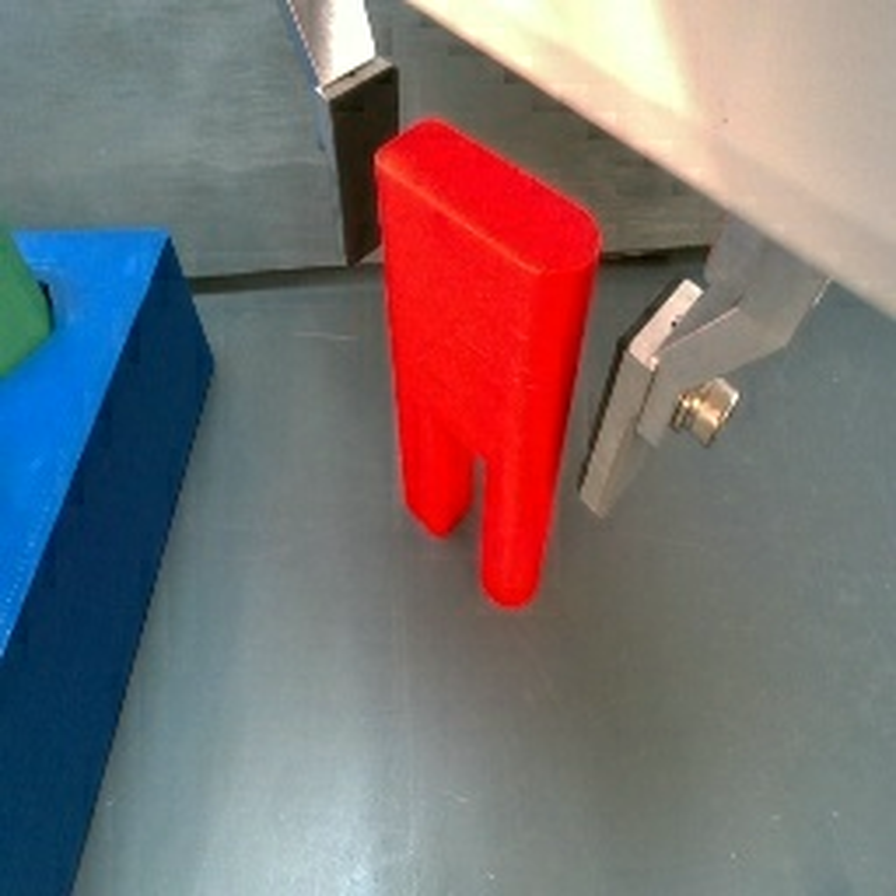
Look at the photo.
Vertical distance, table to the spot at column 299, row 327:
0.0 centimetres
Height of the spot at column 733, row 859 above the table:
0.0 centimetres
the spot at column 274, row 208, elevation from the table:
2.3 centimetres
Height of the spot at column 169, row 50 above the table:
6.3 centimetres
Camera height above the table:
16.3 centimetres
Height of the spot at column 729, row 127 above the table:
13.0 centimetres
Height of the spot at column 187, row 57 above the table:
6.1 centimetres
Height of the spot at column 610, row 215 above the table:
1.5 centimetres
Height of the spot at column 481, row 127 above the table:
4.0 centimetres
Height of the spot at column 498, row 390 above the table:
7.3 centimetres
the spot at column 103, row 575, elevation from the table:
2.6 centimetres
